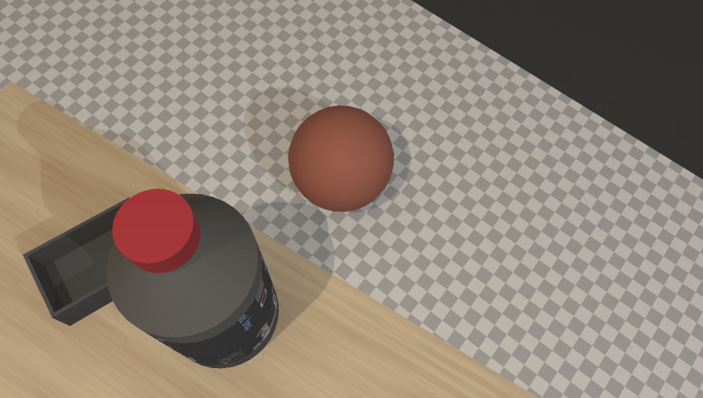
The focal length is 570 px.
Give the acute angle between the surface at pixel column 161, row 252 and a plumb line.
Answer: 90°
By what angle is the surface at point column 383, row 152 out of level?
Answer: 52°
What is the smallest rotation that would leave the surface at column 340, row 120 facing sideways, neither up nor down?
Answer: 75°
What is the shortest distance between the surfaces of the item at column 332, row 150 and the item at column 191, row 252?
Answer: 48 mm
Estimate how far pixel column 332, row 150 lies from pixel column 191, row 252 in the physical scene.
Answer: 128 mm
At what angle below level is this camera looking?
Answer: 66°
